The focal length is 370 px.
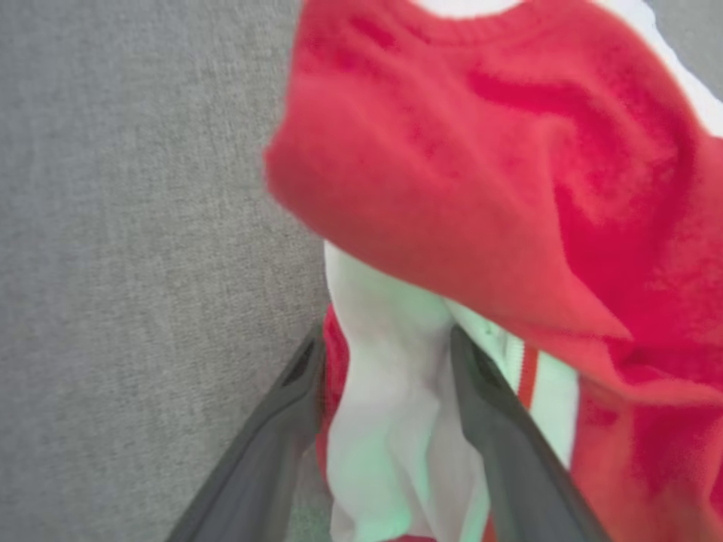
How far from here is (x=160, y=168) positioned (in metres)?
0.114

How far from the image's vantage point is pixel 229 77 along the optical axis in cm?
11.9

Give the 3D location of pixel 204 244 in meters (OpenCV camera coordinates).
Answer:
(-0.047, -0.008, 0.114)

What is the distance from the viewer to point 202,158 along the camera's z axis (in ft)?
0.380

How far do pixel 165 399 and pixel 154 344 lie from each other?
0.052ft

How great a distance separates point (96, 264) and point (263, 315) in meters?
0.049

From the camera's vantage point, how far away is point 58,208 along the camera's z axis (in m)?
0.110

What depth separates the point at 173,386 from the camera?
0.109 m

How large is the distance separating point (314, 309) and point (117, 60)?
96 mm

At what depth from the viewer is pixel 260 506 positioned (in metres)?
0.066

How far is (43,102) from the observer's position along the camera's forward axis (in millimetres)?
112

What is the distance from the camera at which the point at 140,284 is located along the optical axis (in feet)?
0.363

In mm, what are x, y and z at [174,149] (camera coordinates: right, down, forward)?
(-56, -37, 115)

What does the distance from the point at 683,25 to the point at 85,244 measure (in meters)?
0.284

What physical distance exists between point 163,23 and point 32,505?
0.472ft

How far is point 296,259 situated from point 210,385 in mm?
44

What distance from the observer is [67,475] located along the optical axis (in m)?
0.104

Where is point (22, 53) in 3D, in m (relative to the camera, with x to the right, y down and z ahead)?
(-0.101, -0.065, 0.112)
